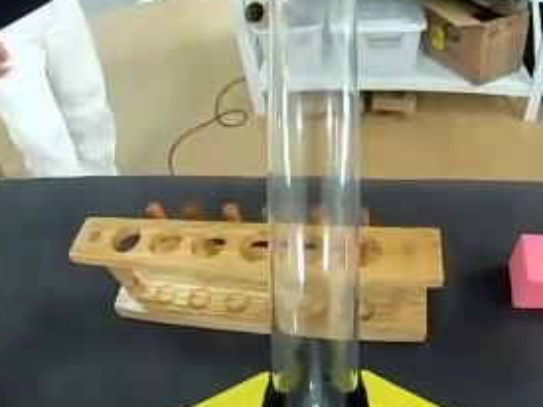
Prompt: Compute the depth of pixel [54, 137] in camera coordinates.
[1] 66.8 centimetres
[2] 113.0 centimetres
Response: [2] 113.0 centimetres

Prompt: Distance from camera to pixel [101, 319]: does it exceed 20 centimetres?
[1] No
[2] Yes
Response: [2] Yes

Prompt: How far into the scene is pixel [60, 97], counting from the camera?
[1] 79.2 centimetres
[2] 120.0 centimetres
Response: [2] 120.0 centimetres

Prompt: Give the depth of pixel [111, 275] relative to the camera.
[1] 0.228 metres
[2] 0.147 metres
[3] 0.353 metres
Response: [3] 0.353 metres

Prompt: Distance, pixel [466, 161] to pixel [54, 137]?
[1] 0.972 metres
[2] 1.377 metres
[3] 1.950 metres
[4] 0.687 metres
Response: [2] 1.377 metres

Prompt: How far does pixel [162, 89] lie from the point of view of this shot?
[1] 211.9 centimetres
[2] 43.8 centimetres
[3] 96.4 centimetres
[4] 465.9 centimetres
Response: [1] 211.9 centimetres

